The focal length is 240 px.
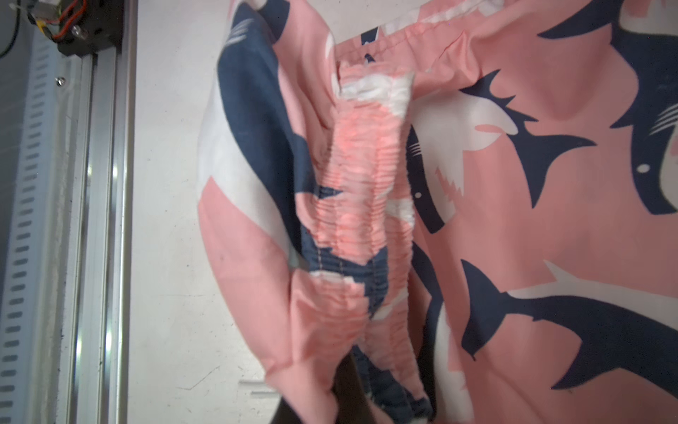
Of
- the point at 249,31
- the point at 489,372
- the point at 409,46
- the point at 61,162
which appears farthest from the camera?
the point at 61,162

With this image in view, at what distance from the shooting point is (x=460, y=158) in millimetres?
161

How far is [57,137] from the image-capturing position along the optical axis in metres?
0.232

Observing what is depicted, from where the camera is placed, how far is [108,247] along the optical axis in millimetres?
205

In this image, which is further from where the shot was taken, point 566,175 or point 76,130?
point 76,130

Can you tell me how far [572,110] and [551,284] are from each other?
10.6 cm

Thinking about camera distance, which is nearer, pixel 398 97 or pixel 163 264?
pixel 398 97

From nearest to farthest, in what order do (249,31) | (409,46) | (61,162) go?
(249,31)
(409,46)
(61,162)

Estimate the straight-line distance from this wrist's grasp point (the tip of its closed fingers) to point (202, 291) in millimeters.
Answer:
133

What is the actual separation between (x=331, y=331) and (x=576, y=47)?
0.741 feet

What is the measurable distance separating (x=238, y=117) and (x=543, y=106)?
0.192 metres

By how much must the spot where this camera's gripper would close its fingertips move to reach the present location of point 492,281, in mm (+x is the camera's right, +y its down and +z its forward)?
(99, -11, 50)

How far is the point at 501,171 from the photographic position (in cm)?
15.5

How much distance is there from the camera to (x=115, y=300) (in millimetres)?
195

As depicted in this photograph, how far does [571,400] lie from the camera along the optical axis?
0.127 meters

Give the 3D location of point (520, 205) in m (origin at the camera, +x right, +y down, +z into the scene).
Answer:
(0.121, -0.004, 0.150)

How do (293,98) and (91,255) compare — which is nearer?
(293,98)

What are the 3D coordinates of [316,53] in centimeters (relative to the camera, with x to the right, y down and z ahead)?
(-0.5, -6.0, 9.7)

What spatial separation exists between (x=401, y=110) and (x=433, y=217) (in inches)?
3.41

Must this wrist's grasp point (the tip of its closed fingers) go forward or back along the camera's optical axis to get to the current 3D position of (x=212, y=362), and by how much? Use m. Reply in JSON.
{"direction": "forward", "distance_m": 0.078}

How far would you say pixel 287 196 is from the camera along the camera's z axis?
0.085 m

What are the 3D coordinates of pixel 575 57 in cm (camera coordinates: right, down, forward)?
(16.1, -9.4, 15.5)

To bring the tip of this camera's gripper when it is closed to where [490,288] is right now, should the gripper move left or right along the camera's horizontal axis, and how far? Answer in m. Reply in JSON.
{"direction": "right", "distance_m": 0.097}

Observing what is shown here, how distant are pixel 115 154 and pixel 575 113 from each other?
0.363 metres

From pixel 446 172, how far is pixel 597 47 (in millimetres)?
120

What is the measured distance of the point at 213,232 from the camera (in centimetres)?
8.1

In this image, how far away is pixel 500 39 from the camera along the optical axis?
0.528 feet
